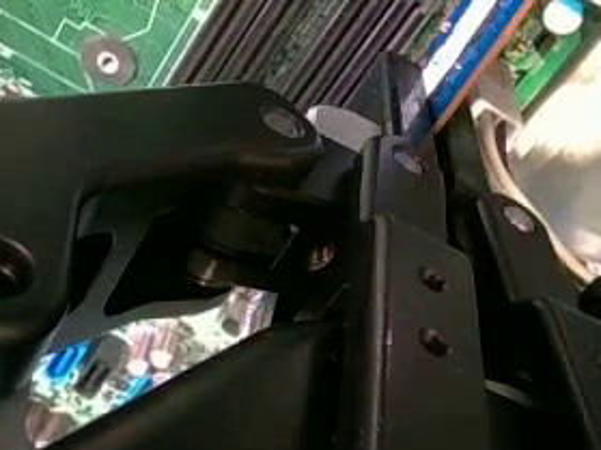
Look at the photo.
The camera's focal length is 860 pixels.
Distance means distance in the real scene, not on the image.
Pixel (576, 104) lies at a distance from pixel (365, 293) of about 125 millimetres.
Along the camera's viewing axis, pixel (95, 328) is 101 millimetres out.
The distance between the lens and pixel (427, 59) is 145 millimetres.
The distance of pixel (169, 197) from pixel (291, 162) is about 18 millimetres.
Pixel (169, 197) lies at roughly 97 millimetres from the camera.
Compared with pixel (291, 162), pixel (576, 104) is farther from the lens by 85 millimetres.
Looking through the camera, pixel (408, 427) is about 71 millimetres away.
